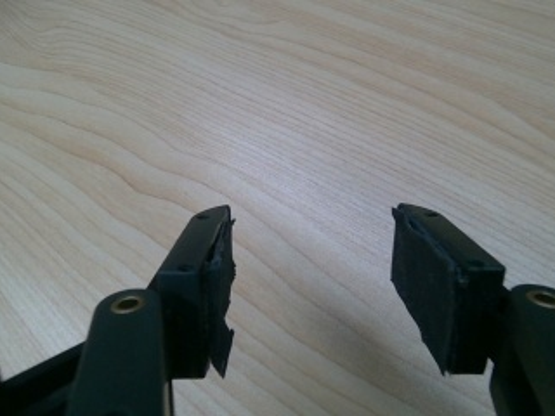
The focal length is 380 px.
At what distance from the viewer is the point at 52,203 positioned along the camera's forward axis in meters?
0.18

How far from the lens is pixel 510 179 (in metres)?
0.15

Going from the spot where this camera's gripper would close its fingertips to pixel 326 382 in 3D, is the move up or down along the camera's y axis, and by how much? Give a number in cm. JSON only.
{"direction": "down", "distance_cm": 5.1}

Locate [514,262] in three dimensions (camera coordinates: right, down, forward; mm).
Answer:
(86, 20, 134)

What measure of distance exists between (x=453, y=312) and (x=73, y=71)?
0.797ft

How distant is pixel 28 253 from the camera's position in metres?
0.17

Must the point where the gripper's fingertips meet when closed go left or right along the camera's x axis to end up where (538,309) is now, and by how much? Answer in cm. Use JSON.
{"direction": "right", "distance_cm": 3.4}

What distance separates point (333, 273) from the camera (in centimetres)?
14.2

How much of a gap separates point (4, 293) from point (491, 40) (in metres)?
0.26

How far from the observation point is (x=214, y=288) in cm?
7.7

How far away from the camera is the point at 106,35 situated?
9.44 inches

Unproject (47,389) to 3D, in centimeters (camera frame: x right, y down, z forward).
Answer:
(-3.7, 2.9, 6.1)

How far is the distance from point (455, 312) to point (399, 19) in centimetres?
18.6

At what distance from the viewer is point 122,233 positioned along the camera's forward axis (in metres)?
0.17

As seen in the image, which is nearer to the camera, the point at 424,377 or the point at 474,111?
the point at 424,377

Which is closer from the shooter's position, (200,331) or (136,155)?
(200,331)

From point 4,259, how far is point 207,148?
10.3cm

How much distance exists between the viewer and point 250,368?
13.0 cm

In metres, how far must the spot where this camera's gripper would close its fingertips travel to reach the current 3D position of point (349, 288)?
0.04

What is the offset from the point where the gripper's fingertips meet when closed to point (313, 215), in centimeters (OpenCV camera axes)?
(0.4, -0.3, 4.3)

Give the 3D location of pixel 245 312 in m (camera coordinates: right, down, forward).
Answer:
(-0.012, 0.039, 0.140)

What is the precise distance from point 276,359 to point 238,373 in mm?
14

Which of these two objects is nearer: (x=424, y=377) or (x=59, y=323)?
(x=424, y=377)

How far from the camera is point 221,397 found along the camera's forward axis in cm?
12.7

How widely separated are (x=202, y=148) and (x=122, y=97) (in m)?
0.06

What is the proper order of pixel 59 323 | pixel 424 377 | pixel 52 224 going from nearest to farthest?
pixel 424 377 < pixel 59 323 < pixel 52 224

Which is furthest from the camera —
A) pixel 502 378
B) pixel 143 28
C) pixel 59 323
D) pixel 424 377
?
pixel 143 28
